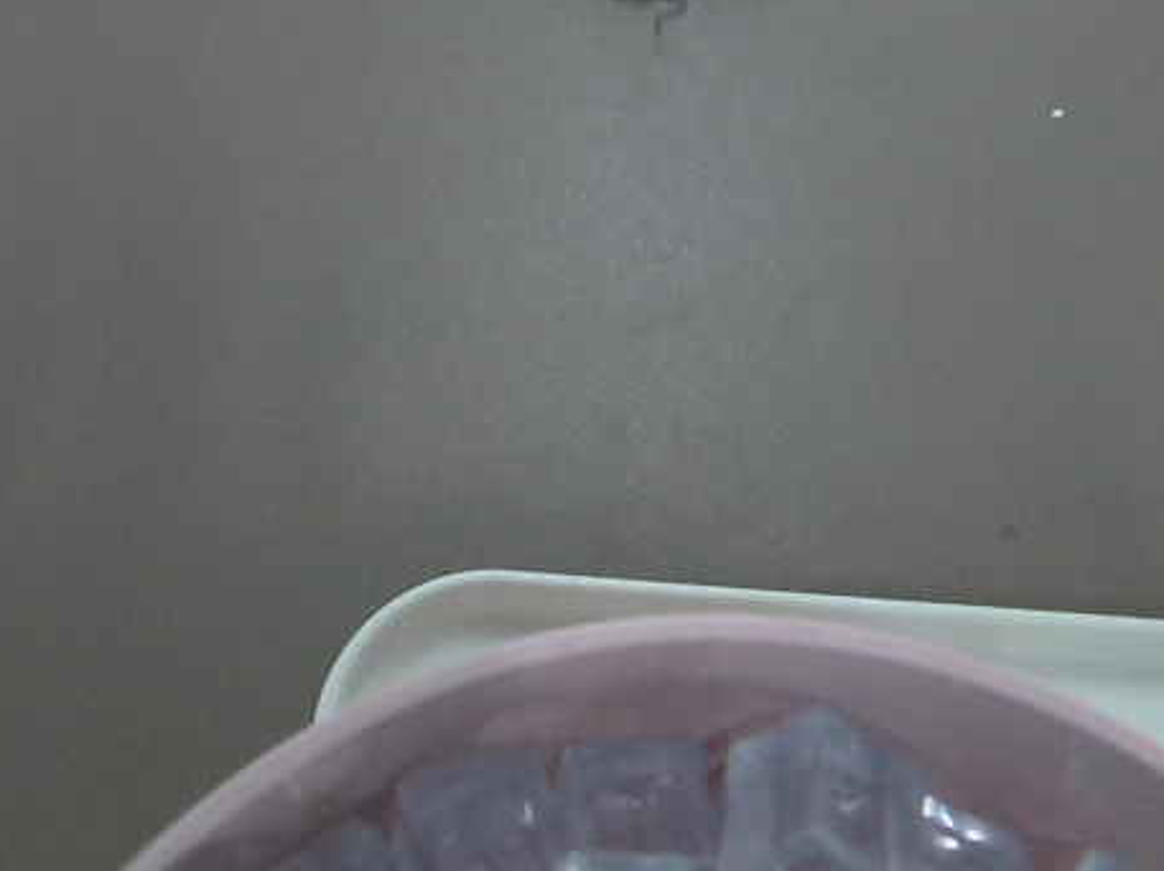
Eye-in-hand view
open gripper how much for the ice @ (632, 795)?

2.1 centimeters

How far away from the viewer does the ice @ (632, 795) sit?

17.0 centimeters

